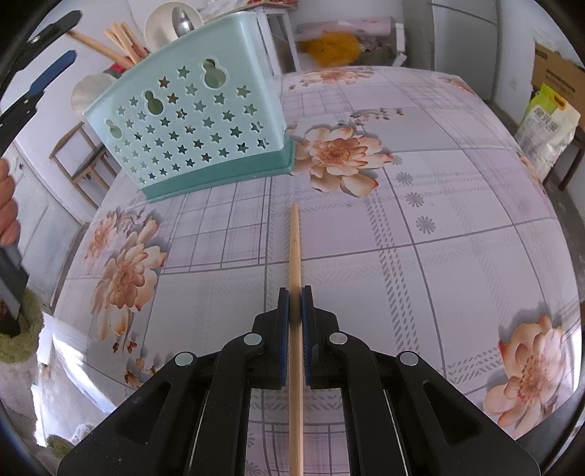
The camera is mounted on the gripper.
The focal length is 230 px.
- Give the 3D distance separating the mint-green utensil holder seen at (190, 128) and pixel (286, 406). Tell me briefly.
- Around 204 millimeters, point to point.
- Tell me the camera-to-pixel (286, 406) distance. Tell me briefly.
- Its depth is about 93 millimeters.
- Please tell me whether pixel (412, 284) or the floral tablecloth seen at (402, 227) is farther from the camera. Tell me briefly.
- The floral tablecloth seen at (402, 227), it's more distant.
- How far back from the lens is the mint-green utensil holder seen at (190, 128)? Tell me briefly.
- Roughly 152 millimeters from the viewpoint.
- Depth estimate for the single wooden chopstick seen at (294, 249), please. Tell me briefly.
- Somewhere near 142 millimeters.
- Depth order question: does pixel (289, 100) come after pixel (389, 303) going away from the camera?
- Yep
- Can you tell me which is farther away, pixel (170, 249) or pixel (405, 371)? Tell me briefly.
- Pixel (170, 249) sits farther back.
